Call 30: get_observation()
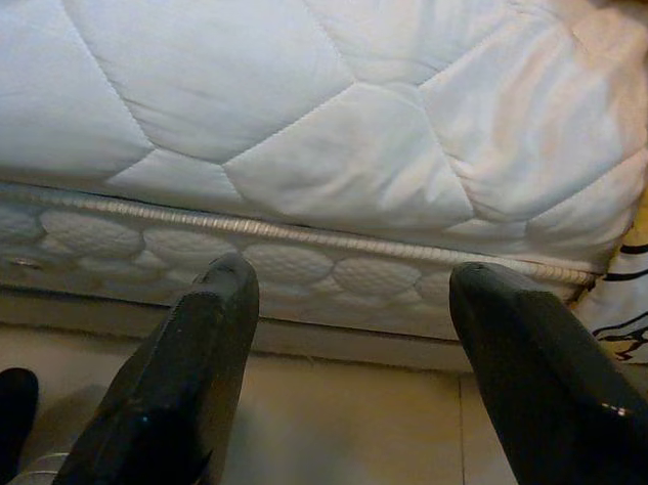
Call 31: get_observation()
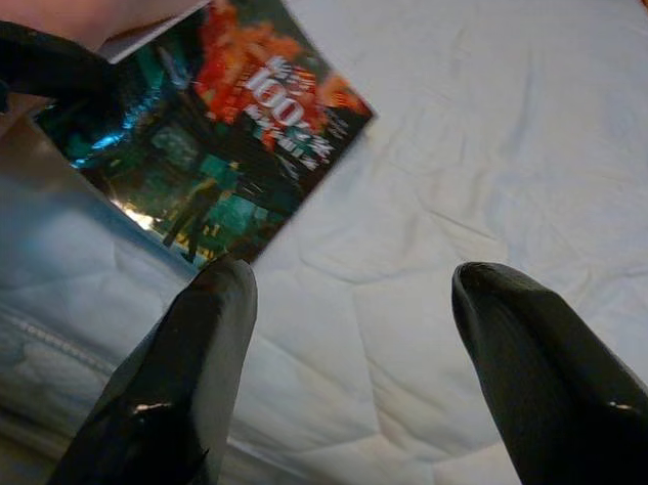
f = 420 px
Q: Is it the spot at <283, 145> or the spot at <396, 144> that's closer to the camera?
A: The spot at <283, 145>
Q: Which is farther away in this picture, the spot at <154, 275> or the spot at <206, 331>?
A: The spot at <154, 275>
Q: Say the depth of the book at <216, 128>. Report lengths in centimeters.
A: 27.5 centimeters
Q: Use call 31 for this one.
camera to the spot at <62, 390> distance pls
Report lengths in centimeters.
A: 32.4 centimeters
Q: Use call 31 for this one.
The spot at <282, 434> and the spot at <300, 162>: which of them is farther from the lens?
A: The spot at <300, 162>
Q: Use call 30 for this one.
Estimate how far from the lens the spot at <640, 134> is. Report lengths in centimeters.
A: 24.4 centimeters
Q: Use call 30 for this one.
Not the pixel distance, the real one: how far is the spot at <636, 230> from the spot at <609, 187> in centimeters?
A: 3.2 centimeters
